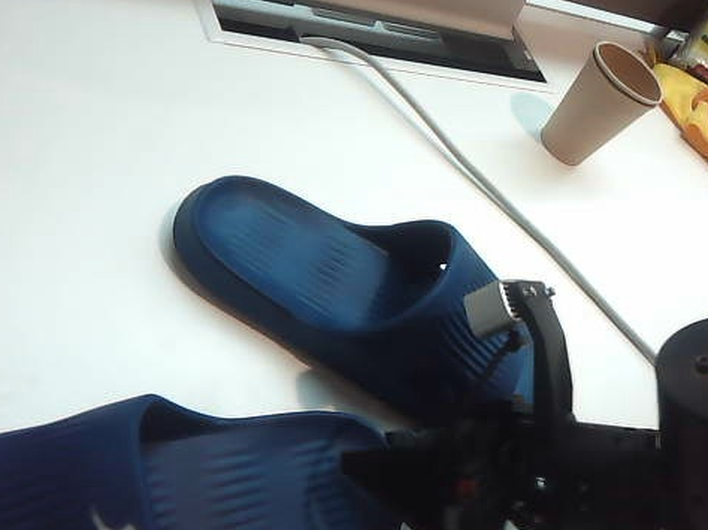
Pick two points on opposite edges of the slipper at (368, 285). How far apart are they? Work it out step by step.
Actual size ≈ 22.7 cm
Edges: (198, 189), (520, 372)
Size in the image = sqrt((520 - 198)^2 + (372 - 189)^2) = 370 px
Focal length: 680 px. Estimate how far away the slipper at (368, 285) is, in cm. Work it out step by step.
Depth = focal length * actual size / size in the image = 680 * 22.7 / 370 = 41.7 cm
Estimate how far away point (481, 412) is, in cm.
32.4
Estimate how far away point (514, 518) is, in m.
0.32
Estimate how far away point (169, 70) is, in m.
0.49
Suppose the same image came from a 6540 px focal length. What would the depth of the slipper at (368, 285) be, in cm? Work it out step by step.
Depth = focal length * actual size / size in the image = 6540 * 22.7 / 370 = 401.2 cm
